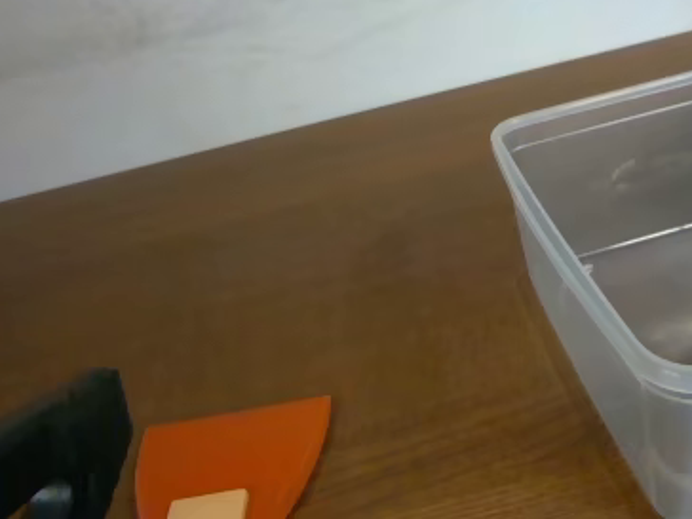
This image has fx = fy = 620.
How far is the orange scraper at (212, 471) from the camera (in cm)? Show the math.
Physical size ~ 8.5 cm
Edges: (135, 485), (319, 454)
Size in pixels = sqrt((319 - 135)**2 + (485 - 454)**2) = 187 px
Depth = focal length * physical size / size in pixels = 620 * 8.5 / 187 = 28.2 cm
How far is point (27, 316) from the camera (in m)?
0.43
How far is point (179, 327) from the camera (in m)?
0.39
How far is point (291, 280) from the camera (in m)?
0.41
